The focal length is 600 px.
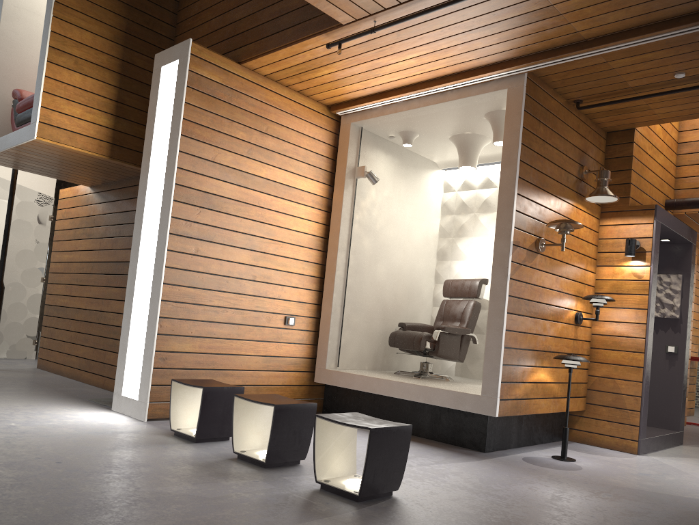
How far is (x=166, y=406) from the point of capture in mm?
4842

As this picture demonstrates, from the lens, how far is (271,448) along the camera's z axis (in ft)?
11.8

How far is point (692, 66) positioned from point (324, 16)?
276 centimetres

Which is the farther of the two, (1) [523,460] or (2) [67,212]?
(2) [67,212]

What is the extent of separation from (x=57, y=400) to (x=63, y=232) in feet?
9.46

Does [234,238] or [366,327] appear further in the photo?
[366,327]

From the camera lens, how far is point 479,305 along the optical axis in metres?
6.22

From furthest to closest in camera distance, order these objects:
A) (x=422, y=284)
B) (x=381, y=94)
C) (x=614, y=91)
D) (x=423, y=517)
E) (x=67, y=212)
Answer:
(x=67, y=212), (x=422, y=284), (x=381, y=94), (x=614, y=91), (x=423, y=517)

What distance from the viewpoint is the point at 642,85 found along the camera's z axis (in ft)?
16.0

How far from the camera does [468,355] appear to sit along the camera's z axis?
6.75 meters

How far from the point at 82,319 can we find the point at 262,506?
4.77m

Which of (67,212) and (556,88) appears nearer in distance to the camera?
(556,88)

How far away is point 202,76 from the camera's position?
5008 millimetres

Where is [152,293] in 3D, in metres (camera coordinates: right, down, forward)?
(-1.58, 0.01, 4.85)

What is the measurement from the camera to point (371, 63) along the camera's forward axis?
4972mm

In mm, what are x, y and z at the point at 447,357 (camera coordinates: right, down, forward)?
(959, 630, 5921)

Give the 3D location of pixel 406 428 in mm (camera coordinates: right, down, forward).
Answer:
(308, 730, 3262)

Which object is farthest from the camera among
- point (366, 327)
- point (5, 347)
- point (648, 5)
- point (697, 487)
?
point (5, 347)

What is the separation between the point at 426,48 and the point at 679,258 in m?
3.91

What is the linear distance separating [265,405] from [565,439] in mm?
2509

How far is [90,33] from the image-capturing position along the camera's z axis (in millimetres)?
5477

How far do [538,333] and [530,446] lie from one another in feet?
3.51

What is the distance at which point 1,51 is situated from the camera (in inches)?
247
